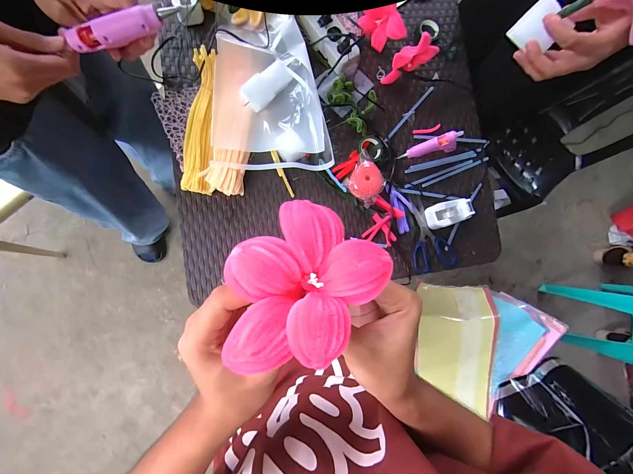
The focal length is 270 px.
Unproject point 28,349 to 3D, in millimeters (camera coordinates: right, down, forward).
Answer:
(-1200, 470, 1121)

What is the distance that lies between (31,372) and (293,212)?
160.4 cm

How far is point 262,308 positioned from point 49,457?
1689 millimetres

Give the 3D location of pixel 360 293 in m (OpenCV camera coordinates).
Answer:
(0.028, 0.036, 0.171)

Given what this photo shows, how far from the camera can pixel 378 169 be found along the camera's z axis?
1.939ft

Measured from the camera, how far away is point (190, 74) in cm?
59.0

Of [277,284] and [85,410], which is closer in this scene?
[277,284]

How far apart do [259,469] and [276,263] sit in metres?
0.201

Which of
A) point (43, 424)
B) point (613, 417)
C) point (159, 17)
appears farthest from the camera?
point (43, 424)

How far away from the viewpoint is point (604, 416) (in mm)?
815

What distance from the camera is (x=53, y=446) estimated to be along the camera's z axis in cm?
112.0

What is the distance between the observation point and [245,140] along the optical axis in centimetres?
55.8

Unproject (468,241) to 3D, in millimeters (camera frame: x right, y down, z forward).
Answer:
(362, 10, 643)

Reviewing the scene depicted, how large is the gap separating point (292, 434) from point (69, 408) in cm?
141.0

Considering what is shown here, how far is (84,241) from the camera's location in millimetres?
1179

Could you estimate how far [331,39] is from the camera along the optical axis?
59.9 cm

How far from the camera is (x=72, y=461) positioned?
3.704 feet

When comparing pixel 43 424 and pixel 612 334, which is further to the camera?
pixel 612 334

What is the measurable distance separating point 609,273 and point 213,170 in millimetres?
2106

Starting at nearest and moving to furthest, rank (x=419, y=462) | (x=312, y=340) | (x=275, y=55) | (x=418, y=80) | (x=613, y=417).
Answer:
(x=312, y=340)
(x=419, y=462)
(x=275, y=55)
(x=418, y=80)
(x=613, y=417)

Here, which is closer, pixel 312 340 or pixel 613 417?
pixel 312 340

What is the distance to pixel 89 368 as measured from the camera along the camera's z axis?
114.0 centimetres

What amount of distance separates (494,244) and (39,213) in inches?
67.35
